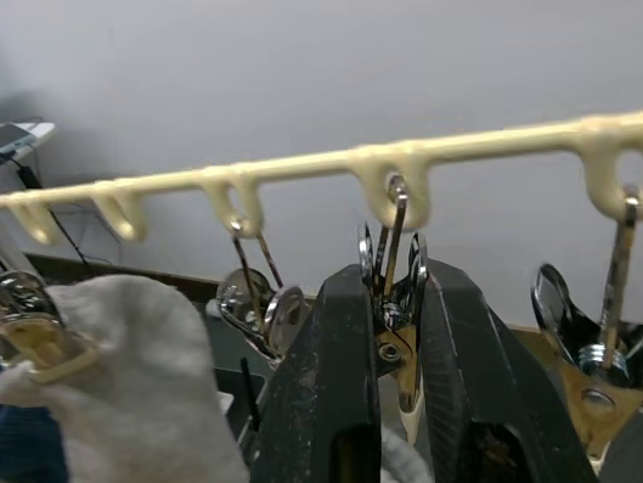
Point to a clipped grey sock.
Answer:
(142,387)

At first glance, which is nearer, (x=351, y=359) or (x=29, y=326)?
(x=351, y=359)

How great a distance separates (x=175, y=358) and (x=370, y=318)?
159mm

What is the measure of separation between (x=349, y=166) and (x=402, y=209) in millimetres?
13

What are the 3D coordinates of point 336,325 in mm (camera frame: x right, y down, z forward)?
(2, 13, 77)

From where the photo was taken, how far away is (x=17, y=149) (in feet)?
3.07

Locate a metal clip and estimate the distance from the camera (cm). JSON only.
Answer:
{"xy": [389, 285], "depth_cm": 10.1}

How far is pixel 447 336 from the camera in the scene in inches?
2.92

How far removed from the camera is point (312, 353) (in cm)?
7.2

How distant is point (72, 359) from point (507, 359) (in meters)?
0.18

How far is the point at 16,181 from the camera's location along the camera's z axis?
3.240 feet

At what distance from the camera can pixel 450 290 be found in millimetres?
85

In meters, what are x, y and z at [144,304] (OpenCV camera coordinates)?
(-0.073, 0.026, 0.203)

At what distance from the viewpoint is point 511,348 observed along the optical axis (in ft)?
0.23

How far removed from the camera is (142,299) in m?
0.20

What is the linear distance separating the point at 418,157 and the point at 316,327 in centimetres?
3.3

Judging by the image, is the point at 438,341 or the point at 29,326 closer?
the point at 438,341

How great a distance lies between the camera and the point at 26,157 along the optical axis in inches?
37.80
